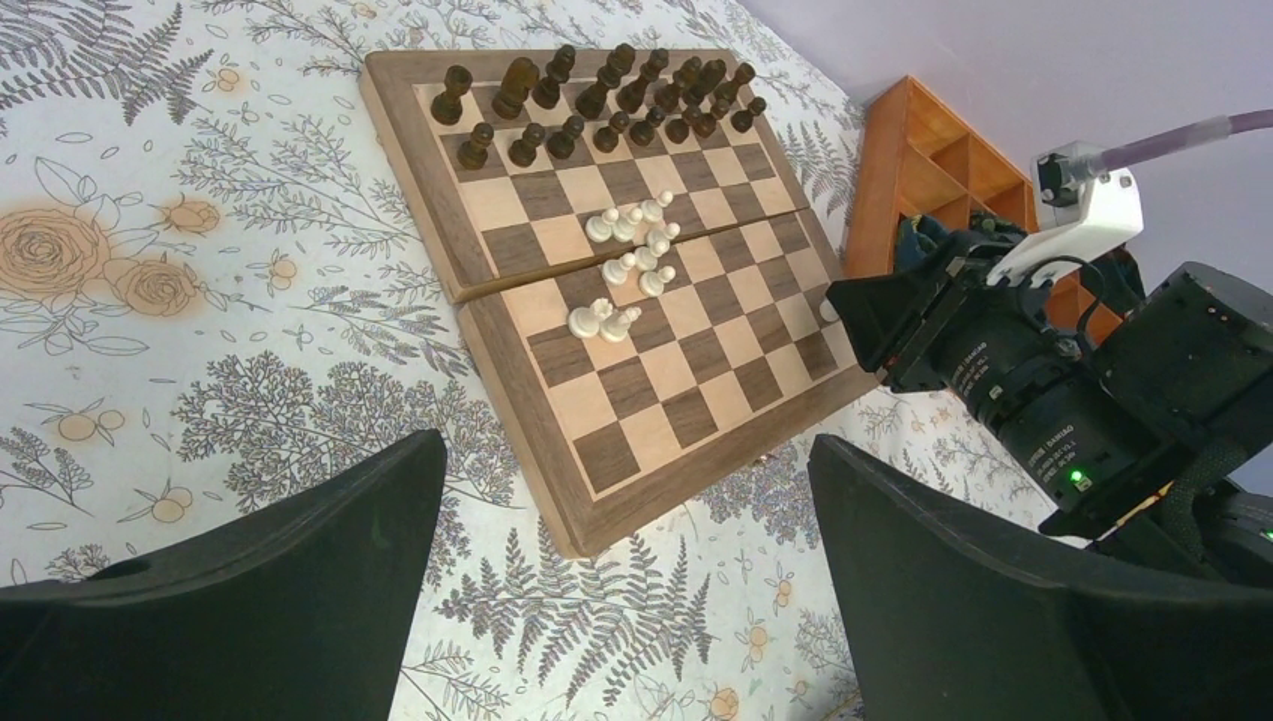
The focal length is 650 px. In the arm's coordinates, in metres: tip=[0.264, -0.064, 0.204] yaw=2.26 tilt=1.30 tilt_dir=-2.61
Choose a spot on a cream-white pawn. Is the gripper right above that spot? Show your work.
Cream-white pawn: at (586, 319)
Spot straight below the gripper: (434, 540)
Gap right in the picture ~ 0.061 m
Gap up in the picture ~ 0.118 m
Picture right, in the arm's axes = (cos(yaw), sin(yaw)) = (cos(2.26), sin(2.26)) = (-0.636, 0.772)
Picture up, in the arm's axes = (-sin(yaw), cos(yaw)) = (-0.772, -0.636)
Move = gap right * picture right + gap up * picture up = 0.061 * (-0.636, 0.772) + 0.118 * (-0.772, -0.636) = (-0.130, -0.028) m
Goal = tip + move = (0.264, -0.064) + (-0.130, -0.028) = (0.134, -0.092) m
Distance to move = sqrt((-0.130)**2 + (-0.028)**2) = 0.133 m
Lined up (within 0.02 m)? 0.133 >= 0.02, so no
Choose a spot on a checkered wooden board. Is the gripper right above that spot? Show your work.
Checkered wooden board: at (638, 416)
Spot straight below the gripper: (434, 540)
Gap right in the picture ~ 0.099 m
Gap up in the picture ~ 0.070 m
Picture right, in the arm's axes = (cos(yaw), sin(yaw)) = (cos(2.26), sin(2.26)) = (-0.636, 0.772)
Picture up, in the arm's axes = (-sin(yaw), cos(yaw)) = (-0.772, -0.636)
Move = gap right * picture right + gap up * picture up = 0.099 * (-0.636, 0.772) + 0.070 * (-0.772, -0.636) = (-0.117, 0.032) m
Goal = tip + move = (0.264, -0.064) + (-0.117, 0.032) = (0.147, -0.032) m
Distance to move = sqrt((-0.117)**2 + 0.032**2) = 0.121 m
Lined up (within 0.02 m)? 0.121 >= 0.02, so no
